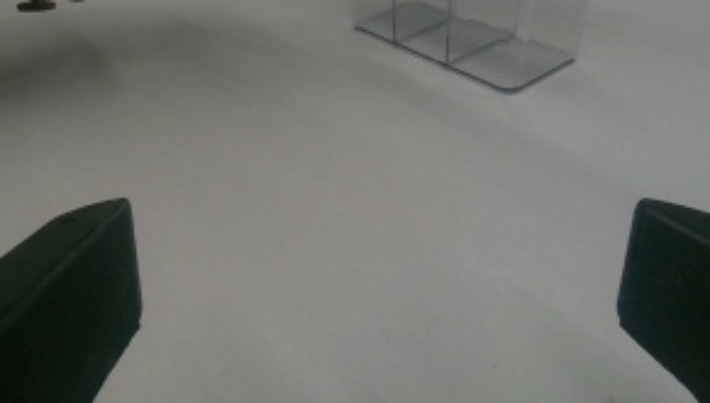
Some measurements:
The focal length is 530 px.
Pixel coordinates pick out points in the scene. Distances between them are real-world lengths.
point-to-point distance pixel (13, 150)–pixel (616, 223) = 26.5 cm
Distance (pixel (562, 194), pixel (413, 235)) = 6.2 cm
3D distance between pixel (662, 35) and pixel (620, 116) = 10.3 cm
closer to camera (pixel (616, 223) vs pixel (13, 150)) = pixel (616, 223)
